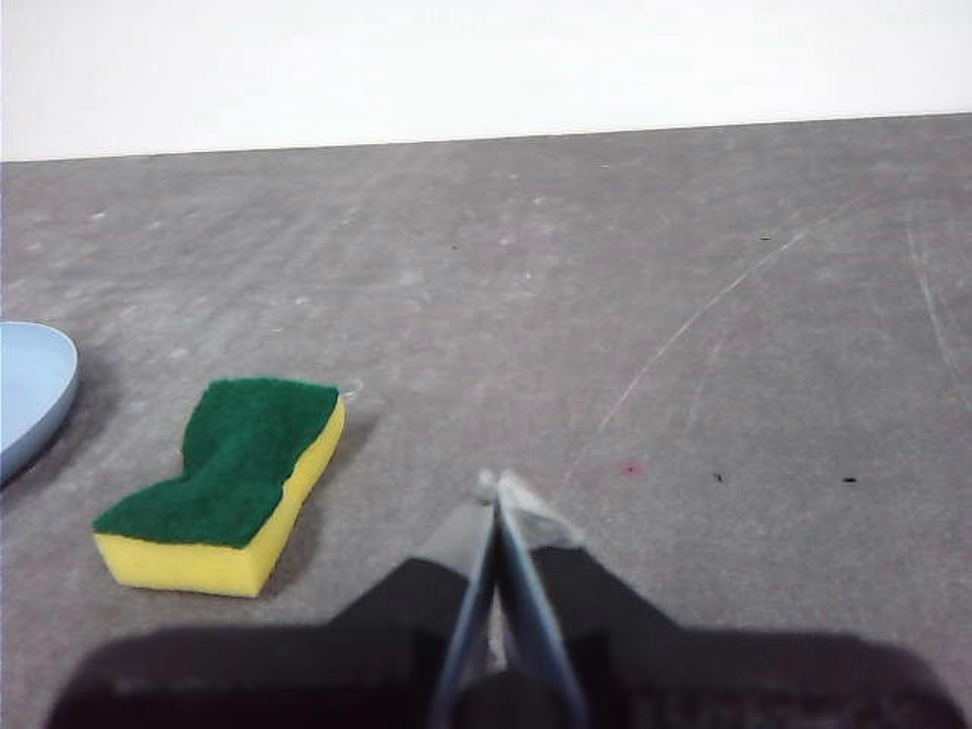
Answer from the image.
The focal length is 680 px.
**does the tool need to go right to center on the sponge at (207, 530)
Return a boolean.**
False

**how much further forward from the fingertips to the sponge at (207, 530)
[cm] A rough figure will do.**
10 cm

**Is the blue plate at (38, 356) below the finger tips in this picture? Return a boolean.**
False

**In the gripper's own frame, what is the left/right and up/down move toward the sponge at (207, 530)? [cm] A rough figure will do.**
Left: 11 cm, then down: 8 cm

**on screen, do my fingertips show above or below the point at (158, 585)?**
Above

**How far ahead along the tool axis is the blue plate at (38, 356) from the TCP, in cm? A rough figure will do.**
26 cm

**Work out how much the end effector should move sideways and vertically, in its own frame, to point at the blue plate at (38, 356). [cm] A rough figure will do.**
Left: 27 cm, then down: 7 cm

